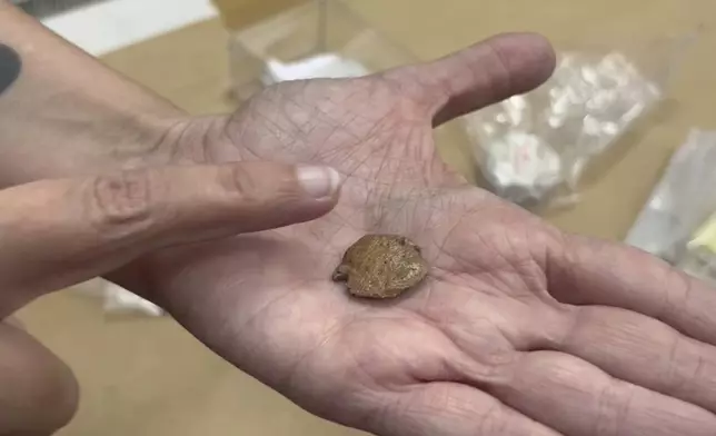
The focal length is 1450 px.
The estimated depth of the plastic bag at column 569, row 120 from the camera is 496 mm.
